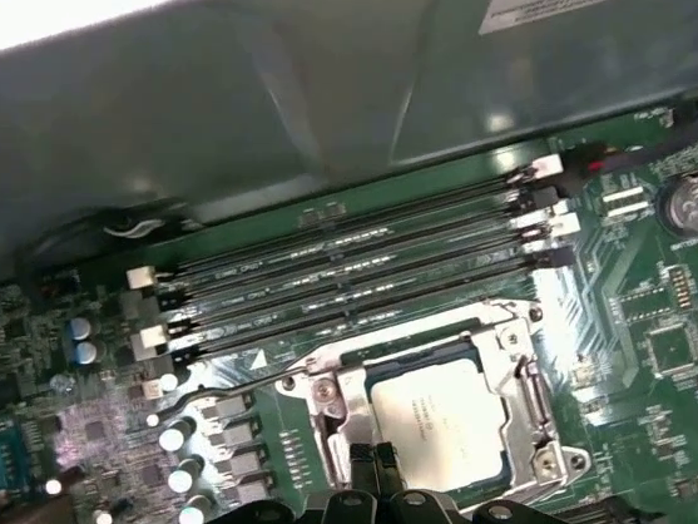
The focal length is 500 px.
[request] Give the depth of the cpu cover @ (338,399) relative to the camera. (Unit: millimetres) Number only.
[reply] 177
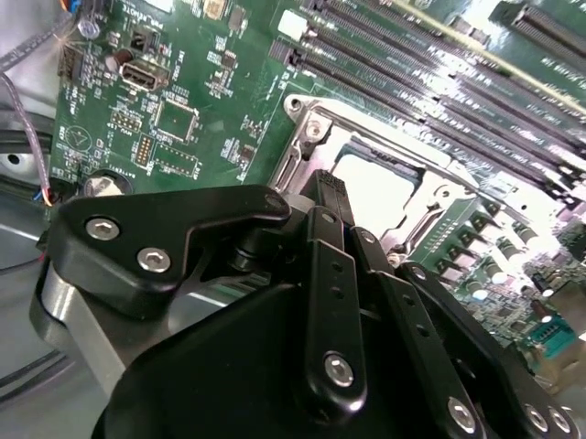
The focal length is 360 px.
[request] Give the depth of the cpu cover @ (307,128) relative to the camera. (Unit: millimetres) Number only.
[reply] 156
